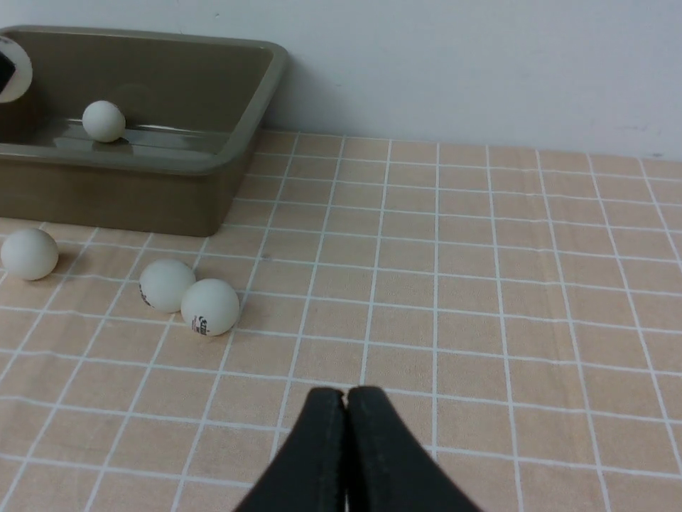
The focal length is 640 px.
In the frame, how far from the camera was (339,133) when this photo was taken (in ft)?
2.198

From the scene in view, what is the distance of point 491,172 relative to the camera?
616 mm

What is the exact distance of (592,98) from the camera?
60.5cm

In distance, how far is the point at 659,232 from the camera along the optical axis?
1.793 ft

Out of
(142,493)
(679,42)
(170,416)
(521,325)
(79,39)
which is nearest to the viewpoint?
(142,493)

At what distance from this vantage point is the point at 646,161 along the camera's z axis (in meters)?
0.628

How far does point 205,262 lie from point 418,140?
0.265 meters

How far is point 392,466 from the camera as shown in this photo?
0.086 meters

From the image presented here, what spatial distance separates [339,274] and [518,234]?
0.158 meters

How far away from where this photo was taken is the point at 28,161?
1.581ft

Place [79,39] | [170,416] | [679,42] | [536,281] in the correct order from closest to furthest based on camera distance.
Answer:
[170,416]
[536,281]
[679,42]
[79,39]

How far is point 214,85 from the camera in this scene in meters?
0.635

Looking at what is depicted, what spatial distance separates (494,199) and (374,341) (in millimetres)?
203

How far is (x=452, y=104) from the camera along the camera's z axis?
0.631 metres

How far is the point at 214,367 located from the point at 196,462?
72 millimetres

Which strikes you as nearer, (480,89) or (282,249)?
(282,249)

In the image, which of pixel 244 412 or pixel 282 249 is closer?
pixel 244 412

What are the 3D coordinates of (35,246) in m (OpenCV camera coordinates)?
(-0.230, -0.007, 0.482)

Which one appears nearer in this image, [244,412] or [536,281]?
[244,412]

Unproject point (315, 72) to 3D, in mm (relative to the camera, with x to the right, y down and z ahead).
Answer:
(-25, -179, 631)

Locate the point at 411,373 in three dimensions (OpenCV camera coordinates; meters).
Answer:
(0.048, 0.079, 0.433)

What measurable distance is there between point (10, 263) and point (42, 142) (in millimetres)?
210

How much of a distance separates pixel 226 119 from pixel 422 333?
325mm
